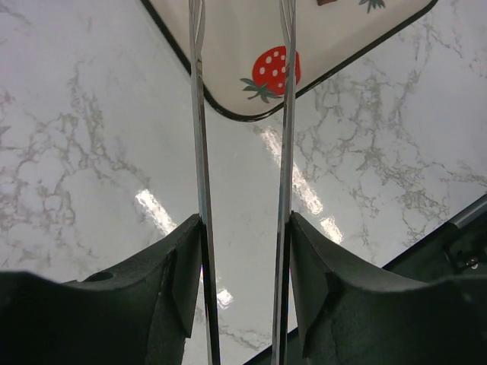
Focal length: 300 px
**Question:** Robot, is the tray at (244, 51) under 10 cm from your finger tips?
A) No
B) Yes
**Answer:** A

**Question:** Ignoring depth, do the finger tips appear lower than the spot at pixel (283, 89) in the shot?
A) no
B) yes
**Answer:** B

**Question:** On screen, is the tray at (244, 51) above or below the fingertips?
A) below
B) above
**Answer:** B

